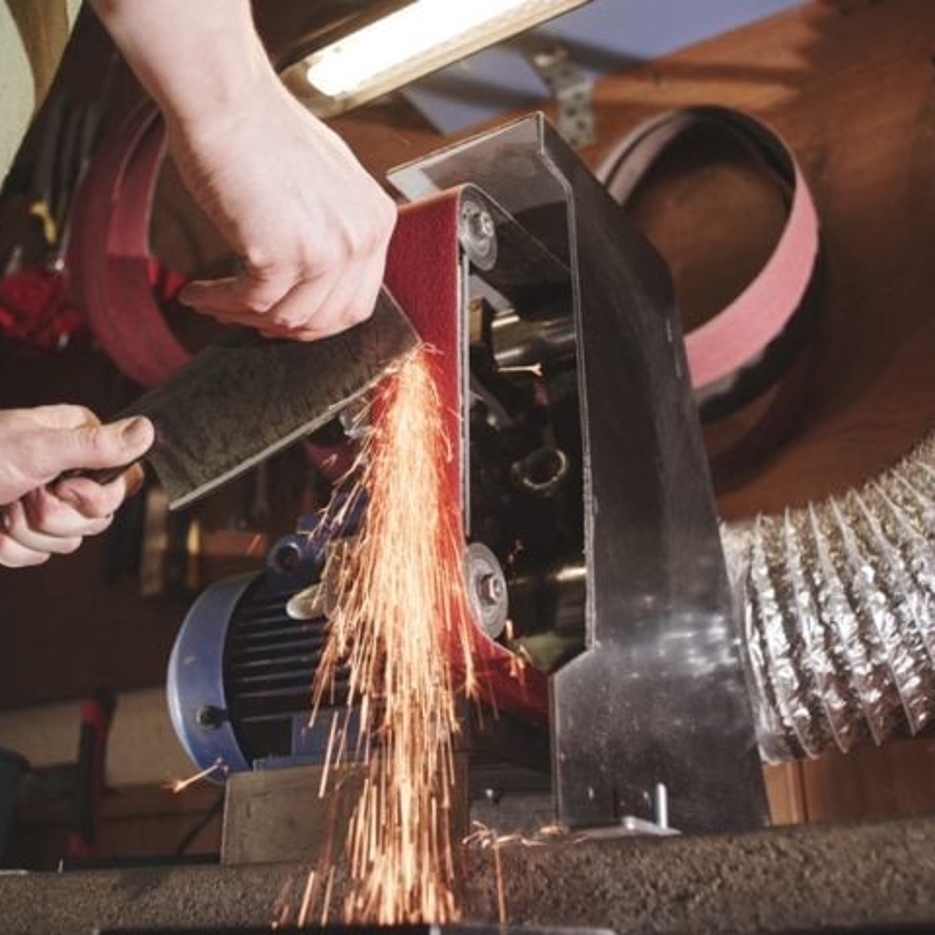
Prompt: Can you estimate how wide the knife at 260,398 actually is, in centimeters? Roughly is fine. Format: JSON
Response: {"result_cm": 8}

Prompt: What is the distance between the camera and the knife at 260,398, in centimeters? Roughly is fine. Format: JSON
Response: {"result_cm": 81}

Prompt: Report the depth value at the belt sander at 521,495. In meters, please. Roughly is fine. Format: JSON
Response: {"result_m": 0.87}

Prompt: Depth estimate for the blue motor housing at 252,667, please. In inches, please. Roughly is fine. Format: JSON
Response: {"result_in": 36}

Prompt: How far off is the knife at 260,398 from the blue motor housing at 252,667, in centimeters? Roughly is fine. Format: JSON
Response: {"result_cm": 21}

